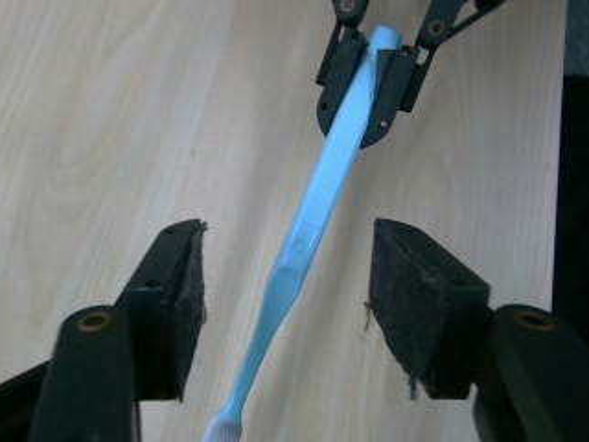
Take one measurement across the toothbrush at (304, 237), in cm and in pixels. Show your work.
Real size ≈ 1.2 cm
Edge pixels: (287, 231), (318, 243)
Apparent size = sqrt((318 - 287)^2 + (243 - 231)^2) = 33 px
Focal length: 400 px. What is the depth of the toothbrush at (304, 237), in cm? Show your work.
Distance from the camera = focal length * real size / apparent size = 400 * 1.2 / 33 = 14.5 cm
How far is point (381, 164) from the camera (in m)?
0.21
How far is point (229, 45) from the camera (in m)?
0.24
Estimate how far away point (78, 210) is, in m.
0.22
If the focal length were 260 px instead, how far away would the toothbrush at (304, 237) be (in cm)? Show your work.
Distance from the camera = focal length * real size / apparent size = 260 * 1.2 / 33 = 9.5 cm
